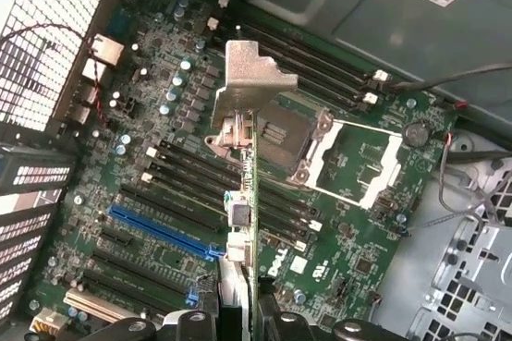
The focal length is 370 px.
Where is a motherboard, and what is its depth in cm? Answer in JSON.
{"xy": [348, 153], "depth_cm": 31.7}
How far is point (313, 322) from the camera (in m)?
0.321
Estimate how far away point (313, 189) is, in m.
0.316
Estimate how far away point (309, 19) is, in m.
0.297
